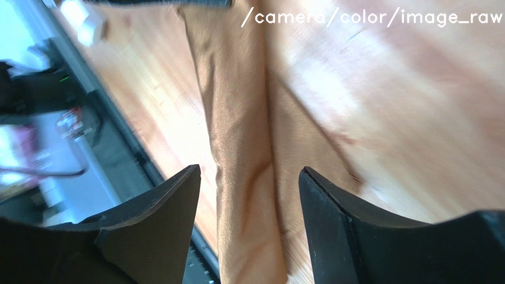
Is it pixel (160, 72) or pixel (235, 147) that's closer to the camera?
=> Pixel (235, 147).
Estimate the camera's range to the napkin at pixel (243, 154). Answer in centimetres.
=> 18.9 centimeters.
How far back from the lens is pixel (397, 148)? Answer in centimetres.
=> 14.3 centimeters.
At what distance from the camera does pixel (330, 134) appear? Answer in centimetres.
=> 16.6 centimeters.
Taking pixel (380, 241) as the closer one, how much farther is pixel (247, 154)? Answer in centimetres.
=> 13.6 centimeters.
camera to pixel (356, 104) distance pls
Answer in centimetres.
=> 15.1 centimeters.
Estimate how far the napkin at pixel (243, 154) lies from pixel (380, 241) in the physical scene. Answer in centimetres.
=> 13.9 centimeters.
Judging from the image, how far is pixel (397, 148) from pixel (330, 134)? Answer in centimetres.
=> 3.9 centimeters.
